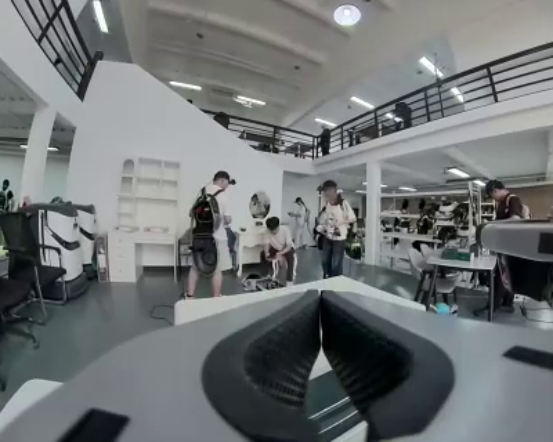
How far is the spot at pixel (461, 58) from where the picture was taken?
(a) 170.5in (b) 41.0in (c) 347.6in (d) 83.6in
(d) 83.6in

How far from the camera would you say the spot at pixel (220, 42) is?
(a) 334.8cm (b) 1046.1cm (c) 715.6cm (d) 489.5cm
(d) 489.5cm

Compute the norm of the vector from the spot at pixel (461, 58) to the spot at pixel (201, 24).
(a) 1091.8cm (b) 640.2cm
(b) 640.2cm

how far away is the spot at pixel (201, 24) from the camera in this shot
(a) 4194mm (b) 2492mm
(a) 4194mm

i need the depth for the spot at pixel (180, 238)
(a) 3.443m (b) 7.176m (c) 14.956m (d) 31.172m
(a) 3.443m

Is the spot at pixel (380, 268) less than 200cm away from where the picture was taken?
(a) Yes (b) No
(b) No

